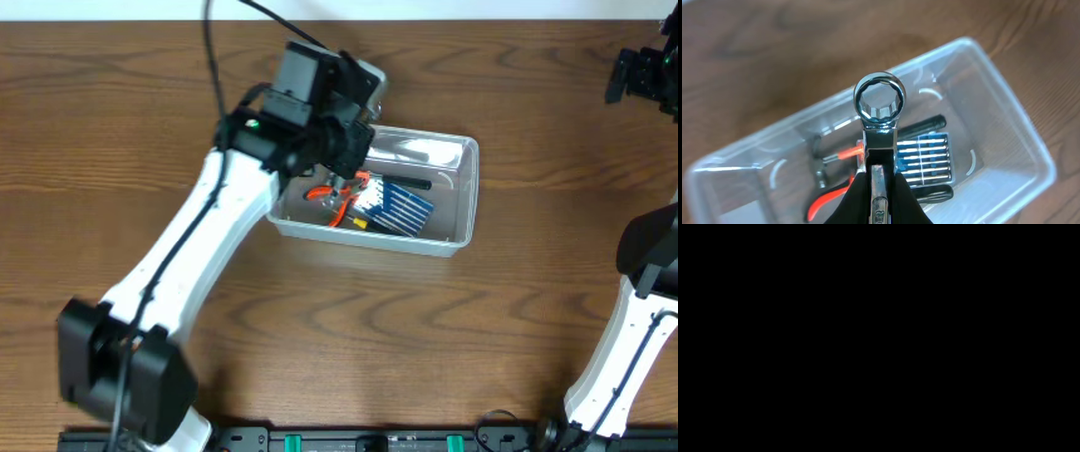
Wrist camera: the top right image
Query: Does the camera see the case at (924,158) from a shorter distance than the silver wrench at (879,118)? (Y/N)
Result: N
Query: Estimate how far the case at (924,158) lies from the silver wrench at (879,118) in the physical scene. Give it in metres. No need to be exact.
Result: Estimated: 0.21 m.
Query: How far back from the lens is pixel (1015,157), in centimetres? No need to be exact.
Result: 25 cm or so.
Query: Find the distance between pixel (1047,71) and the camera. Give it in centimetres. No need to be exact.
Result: The depth is 36 cm.
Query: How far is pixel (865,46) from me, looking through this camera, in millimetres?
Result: Close to 324 mm.
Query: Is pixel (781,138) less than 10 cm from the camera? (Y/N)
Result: N
